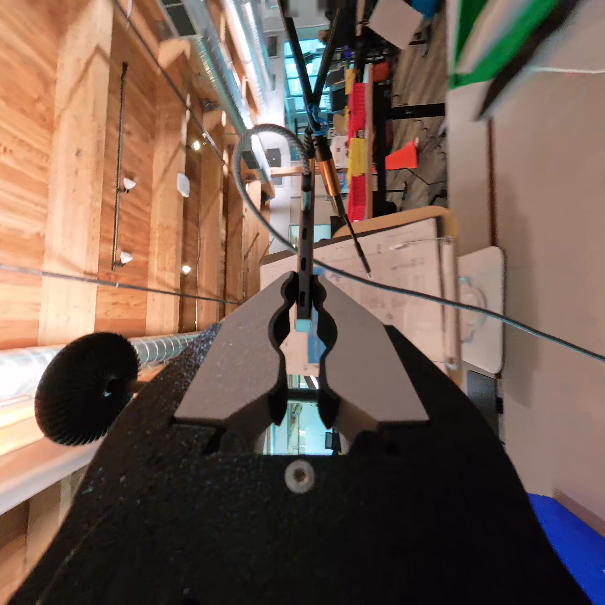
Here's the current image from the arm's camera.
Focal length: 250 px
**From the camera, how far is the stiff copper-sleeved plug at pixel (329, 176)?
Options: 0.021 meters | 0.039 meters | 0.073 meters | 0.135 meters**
0.135 meters

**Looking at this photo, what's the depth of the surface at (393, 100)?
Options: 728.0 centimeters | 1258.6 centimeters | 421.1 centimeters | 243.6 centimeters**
421.1 centimeters

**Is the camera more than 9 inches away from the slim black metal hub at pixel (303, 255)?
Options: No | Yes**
No

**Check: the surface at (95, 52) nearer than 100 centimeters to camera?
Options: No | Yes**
No

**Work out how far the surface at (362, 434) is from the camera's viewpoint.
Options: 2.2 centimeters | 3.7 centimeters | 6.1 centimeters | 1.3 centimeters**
6.1 centimeters

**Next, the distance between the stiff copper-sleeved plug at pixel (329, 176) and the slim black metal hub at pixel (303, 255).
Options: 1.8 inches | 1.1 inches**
1.8 inches

